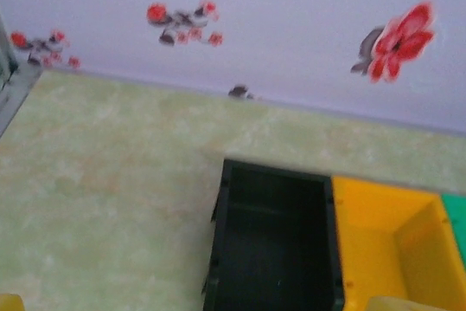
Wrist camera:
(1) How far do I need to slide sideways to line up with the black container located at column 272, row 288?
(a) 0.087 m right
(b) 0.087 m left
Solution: (a) 0.087 m right
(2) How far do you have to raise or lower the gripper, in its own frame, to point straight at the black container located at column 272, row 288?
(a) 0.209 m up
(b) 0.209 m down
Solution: (b) 0.209 m down
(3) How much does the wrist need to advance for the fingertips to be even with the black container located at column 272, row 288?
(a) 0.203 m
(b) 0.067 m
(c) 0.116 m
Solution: (a) 0.203 m
